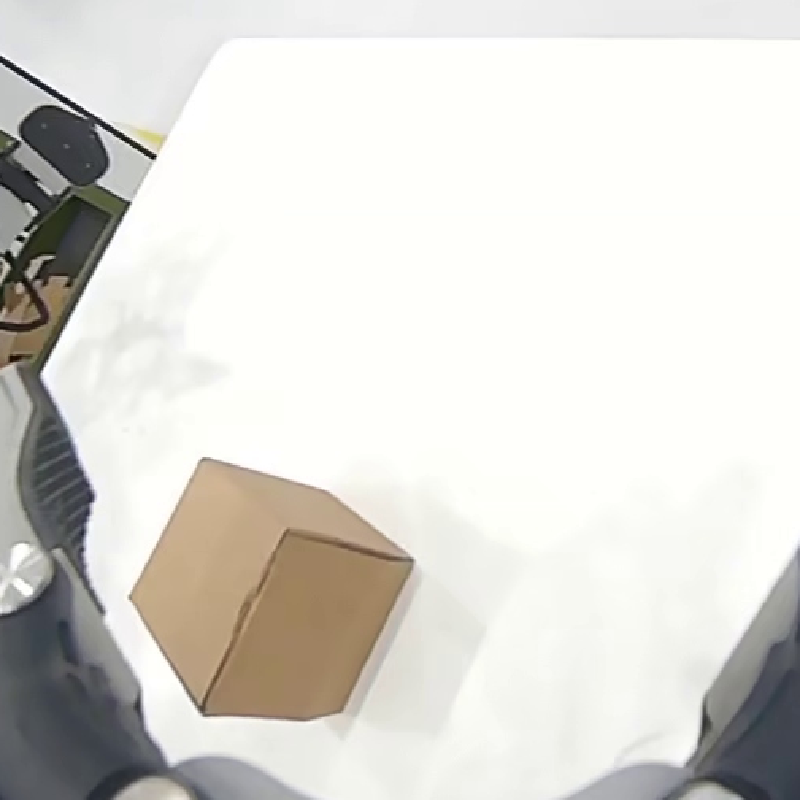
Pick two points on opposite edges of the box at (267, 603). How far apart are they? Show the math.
Physical size ≈ 11.2 cm
Endpoints: (156, 547), (368, 654)
Size in pixels = √((368 − 156)² + (654 − 547)²) = 237 px
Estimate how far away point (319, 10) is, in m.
2.066
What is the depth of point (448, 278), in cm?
42.6
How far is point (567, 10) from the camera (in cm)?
144.0
